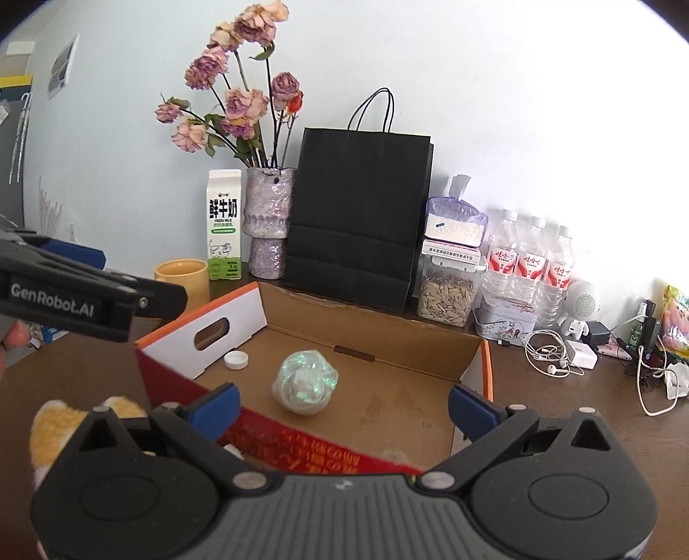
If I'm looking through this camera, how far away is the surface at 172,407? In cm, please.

8.7

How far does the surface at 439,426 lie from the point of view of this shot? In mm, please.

317

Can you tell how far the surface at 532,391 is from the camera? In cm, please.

38.9

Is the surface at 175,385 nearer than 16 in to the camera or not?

yes

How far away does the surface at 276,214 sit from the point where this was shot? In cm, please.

61.7

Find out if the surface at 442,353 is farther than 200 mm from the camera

yes

